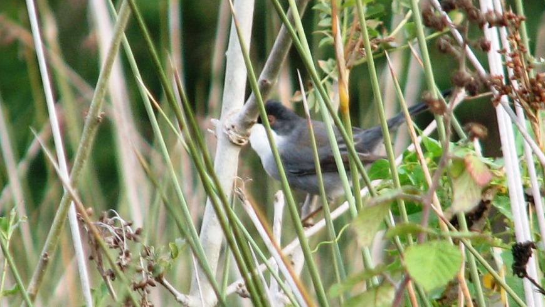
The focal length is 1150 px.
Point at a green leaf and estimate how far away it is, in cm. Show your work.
Position in the image: (432, 263)
Endpoints: (406, 265), (461, 261)
Size in the image = sqrt((461 - 406)^2 + (265 - 261)^2) = 55 px
Physical size ≈ 3.3 cm
Distance from the camera = focal length * physical size / size in the image = 1150 * 3.3 / 55 = 69.0 cm
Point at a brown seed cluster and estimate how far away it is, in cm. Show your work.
Position in the image: (525, 76)
Endpoints: (507, 19), (541, 108)
Size in the image = sqrt((541 - 507)^2 + (108 - 19)^2) = 95 px
Physical size ≈ 6.1 cm
Distance from the camera = focal length * physical size / size in the image = 1150 * 6.1 / 95 = 73.8 cm
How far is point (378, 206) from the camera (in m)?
0.68
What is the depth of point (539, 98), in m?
0.74
